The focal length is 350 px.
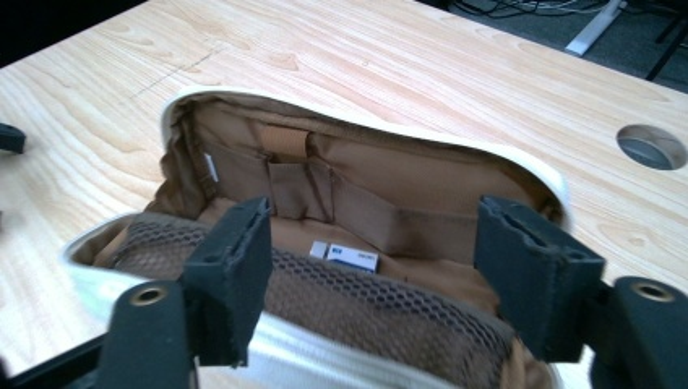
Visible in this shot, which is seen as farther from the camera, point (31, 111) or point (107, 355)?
point (31, 111)

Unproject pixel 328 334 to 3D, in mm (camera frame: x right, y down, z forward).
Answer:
(-5, 52, 129)

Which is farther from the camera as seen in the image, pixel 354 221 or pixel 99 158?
pixel 99 158

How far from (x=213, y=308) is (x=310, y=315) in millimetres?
74

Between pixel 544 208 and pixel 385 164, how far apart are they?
0.248 ft

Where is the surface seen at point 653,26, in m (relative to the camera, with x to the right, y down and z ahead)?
(1.347, -0.730, 1.527)

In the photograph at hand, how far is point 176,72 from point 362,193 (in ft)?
0.888

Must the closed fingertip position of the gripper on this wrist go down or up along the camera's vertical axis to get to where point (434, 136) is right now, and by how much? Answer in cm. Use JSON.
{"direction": "up", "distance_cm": 3.1}

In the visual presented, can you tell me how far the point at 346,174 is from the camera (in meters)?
0.191

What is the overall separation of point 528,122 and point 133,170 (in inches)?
13.03

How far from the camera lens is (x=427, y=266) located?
214 mm

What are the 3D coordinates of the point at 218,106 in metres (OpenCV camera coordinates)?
(-0.065, -0.046, 0.184)

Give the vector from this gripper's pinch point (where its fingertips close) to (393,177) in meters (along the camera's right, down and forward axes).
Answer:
(0.016, -0.015, 0.066)

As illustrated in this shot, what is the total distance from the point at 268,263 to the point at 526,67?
35.3cm

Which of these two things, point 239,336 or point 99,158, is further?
point 99,158

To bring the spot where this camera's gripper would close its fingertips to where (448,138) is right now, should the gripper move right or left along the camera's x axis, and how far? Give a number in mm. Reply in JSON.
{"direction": "right", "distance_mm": 36}

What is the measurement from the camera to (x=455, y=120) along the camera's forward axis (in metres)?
0.306

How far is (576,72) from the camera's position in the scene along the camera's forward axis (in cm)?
34.0

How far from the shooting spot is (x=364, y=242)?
8.99 inches

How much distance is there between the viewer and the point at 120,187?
273 millimetres

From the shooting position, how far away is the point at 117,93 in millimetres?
338

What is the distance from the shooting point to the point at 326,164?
0.633 feet

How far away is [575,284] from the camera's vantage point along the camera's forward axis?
2.65 inches

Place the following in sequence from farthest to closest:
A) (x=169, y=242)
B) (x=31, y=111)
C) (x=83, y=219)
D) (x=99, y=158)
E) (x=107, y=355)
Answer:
(x=31, y=111) > (x=99, y=158) > (x=83, y=219) > (x=169, y=242) > (x=107, y=355)

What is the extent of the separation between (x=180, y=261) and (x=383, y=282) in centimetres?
9.6

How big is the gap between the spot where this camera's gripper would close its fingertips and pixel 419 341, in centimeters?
5.7

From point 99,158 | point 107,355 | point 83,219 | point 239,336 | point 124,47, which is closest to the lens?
point 107,355
